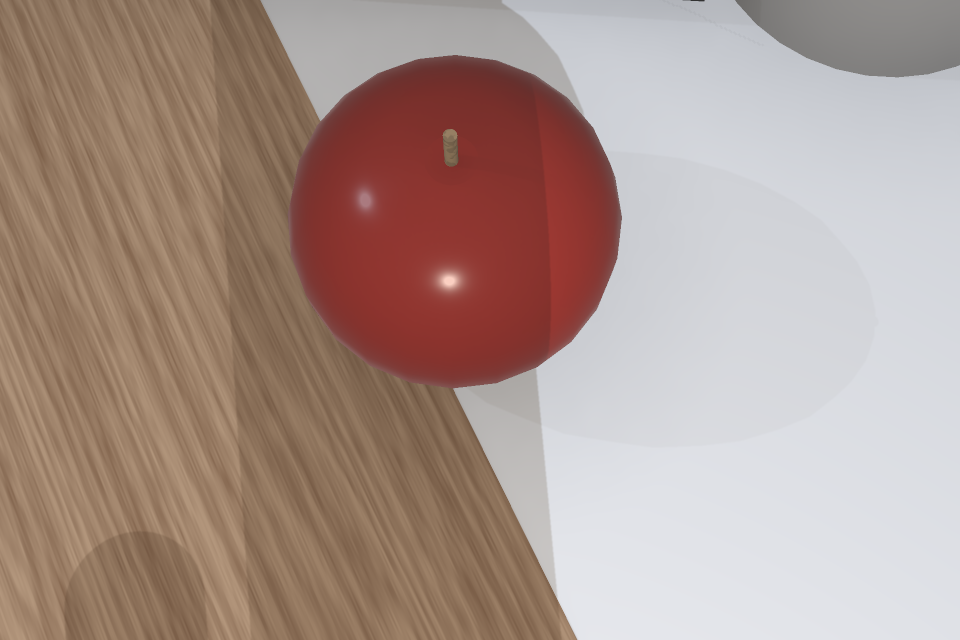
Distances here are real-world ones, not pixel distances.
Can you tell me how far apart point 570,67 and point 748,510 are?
0.12 metres

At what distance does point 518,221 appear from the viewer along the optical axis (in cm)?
19.9

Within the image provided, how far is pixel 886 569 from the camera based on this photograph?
0.24m

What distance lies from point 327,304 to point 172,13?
111mm

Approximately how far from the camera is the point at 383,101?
0.21m

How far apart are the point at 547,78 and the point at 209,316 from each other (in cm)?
10.1

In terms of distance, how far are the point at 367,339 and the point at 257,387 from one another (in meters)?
0.05

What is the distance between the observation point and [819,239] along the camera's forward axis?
0.860ft

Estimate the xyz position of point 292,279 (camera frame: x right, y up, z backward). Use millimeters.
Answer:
(-44, 9, -259)

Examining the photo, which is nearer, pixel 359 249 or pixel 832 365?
pixel 359 249

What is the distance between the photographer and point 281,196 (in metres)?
0.27

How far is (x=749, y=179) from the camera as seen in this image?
0.27m

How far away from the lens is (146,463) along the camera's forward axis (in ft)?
0.81

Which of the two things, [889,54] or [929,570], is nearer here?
[929,570]

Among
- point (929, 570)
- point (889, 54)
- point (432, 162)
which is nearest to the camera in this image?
point (432, 162)

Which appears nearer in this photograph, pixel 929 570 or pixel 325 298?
pixel 325 298

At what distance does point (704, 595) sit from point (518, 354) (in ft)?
0.24

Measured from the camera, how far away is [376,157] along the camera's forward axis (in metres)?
0.20

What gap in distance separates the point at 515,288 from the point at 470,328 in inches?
0.44

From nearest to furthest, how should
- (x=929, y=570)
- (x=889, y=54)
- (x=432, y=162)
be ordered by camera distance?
(x=432, y=162), (x=929, y=570), (x=889, y=54)

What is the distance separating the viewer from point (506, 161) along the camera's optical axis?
0.20 metres

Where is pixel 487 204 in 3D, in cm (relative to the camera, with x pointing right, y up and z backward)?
(0.1, 2.1, -19.8)

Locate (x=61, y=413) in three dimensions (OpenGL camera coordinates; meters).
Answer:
(-0.095, -0.021, -0.250)
